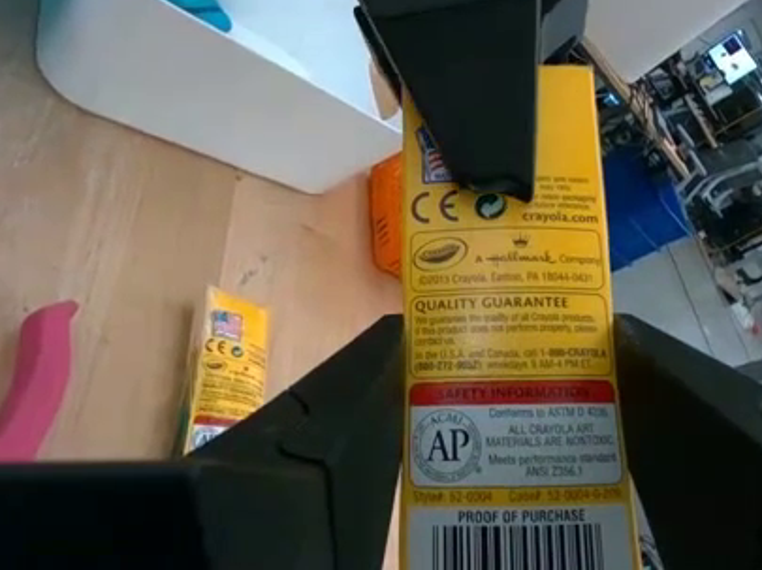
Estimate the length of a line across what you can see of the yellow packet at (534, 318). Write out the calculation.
True size ≈ 3.4 cm
Endpoints: (405, 318), (610, 318)
Size in the image = 610 − 405 = 205 px
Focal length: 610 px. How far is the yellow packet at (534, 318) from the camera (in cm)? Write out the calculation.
Distance from the camera = focal length × true size ÷ size in the image = 610 × 3.4 ÷ 205 = 10.1 cm
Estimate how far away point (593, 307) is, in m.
0.103
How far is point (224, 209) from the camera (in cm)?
32.4
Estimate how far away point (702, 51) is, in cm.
502.6
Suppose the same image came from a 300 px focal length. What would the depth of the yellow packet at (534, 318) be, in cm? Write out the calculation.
Distance from the camera = focal length × true size ÷ size in the image = 300 × 3.4 ÷ 205 = 5.0 cm
